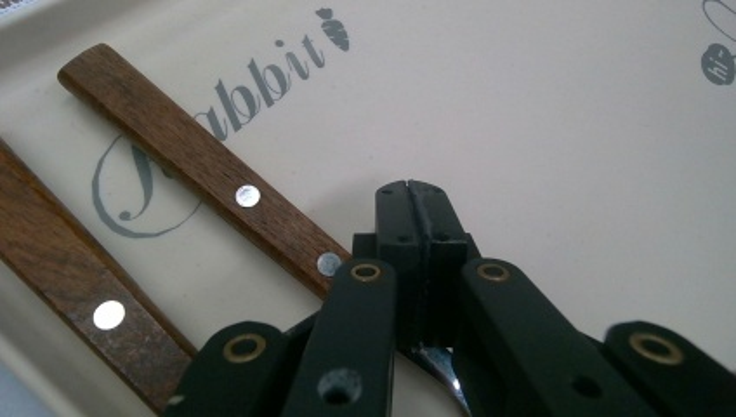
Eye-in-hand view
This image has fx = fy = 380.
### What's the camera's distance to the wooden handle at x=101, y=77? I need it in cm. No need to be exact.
10 cm from the camera.

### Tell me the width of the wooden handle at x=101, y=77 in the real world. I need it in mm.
14 mm

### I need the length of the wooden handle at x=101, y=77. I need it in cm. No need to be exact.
8 cm or so.

